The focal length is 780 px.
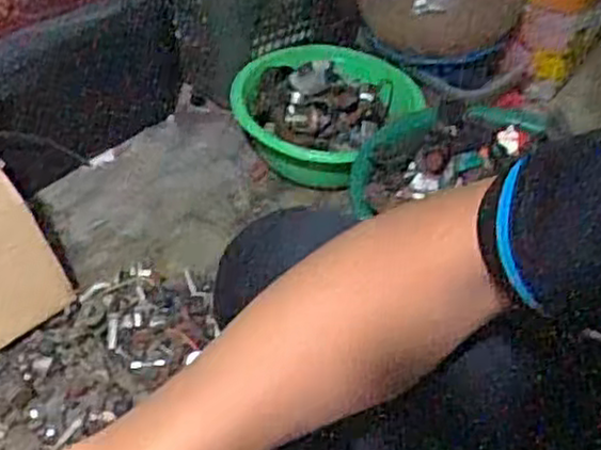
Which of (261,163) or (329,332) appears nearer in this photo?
(329,332)

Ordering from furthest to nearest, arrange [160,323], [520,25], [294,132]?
[520,25] > [294,132] > [160,323]

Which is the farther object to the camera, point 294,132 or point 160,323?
point 294,132

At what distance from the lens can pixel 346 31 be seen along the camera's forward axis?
1.25 meters

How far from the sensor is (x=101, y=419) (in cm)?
84.8

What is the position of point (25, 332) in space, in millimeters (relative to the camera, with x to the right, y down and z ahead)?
(-319, 124, 894)

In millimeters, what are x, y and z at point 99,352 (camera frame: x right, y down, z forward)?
(-233, 148, 902)

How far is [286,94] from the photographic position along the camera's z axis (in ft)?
3.54

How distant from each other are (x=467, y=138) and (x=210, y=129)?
0.39m

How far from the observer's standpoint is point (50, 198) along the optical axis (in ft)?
3.43

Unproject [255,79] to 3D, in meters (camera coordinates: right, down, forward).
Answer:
(-0.061, -0.197, 1.058)

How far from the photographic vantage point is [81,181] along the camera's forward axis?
1.06 metres

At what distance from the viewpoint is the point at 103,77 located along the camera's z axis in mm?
1153

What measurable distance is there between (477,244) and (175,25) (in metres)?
0.81

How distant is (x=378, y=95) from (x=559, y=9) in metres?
0.30

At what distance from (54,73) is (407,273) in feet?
2.81

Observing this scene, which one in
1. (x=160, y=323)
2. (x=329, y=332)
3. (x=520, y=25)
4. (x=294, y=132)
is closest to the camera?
(x=329, y=332)

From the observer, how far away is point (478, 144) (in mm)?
952

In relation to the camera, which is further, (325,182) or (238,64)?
(238,64)

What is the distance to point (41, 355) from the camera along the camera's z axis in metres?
0.89

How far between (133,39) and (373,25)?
391 mm

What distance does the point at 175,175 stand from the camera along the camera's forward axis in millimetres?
1095

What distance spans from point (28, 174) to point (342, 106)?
0.43 m
